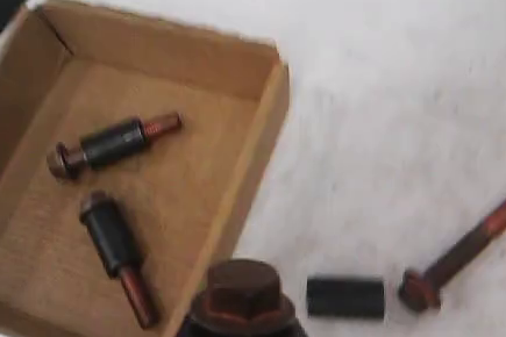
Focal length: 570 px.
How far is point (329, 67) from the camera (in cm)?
32.5
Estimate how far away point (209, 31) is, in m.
0.299
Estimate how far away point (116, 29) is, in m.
0.324
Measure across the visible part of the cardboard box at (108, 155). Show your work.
Physical size ≈ 17.4 cm
Endpoints: (13, 335), (179, 24)
Size in pixels = √((179 − 13)² + (335 − 24)²) = 353 px
